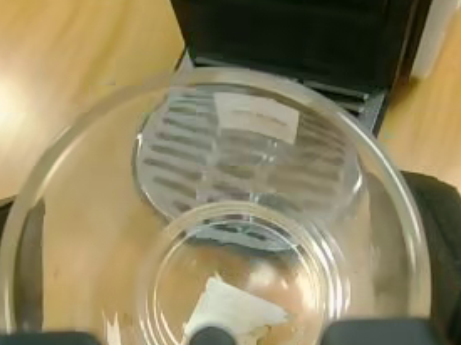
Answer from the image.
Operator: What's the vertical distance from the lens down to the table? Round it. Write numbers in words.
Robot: seven inches
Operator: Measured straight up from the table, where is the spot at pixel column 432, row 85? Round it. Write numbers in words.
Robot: zero inches
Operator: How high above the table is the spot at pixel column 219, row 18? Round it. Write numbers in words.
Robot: two inches
